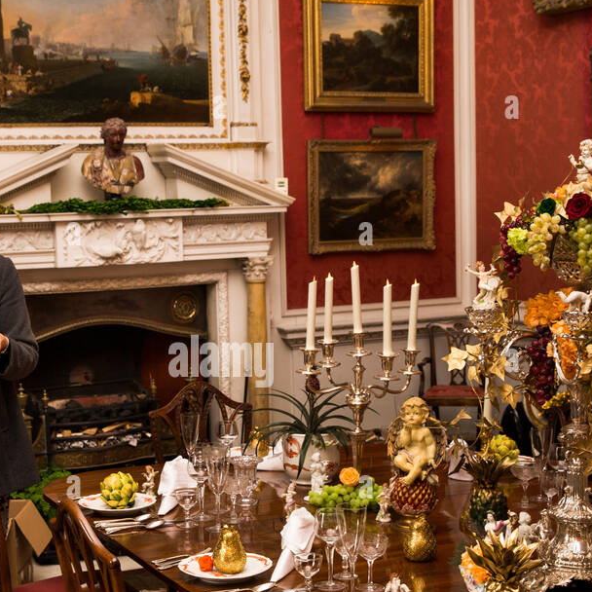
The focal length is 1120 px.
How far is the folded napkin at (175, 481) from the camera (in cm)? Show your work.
Opposite edges: (184, 457), (159, 515)
Actual span ~ 20.8 cm
Span in pixels = sqrt((184 - 159)**2 + (515 - 457)**2) = 63 px
Depth = focal length * actual span / span in pixels = 1120 * 20.8 / 63 = 369.8 cm
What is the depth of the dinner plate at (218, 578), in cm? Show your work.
Opposite edges: (177, 568), (271, 569)
Actual span ~ 24.7 cm
Span in pixels = sqrt((271 - 177)**2 + (569 - 568)**2) = 94 px
Depth = focal length * actual span / span in pixels = 1120 * 24.7 / 94 = 294.3 cm
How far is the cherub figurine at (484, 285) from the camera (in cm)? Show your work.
Opposite edges: (480, 261), (480, 310)
Actual span ~ 12.3 cm
Span in pixels = 310 - 261 = 49 px
Depth = focal length * actual span / span in pixels = 1120 * 12.3 / 49 = 281.1 cm
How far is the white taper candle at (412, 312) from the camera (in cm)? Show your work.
Opposite edges: (414, 282), (411, 351)
Actual span ~ 20.6 cm
Span in pixels = sqrt((414 - 411)**2 + (351 - 282)**2) = 69 px
Depth = focal length * actual span / span in pixels = 1120 * 20.6 / 69 = 334.4 cm
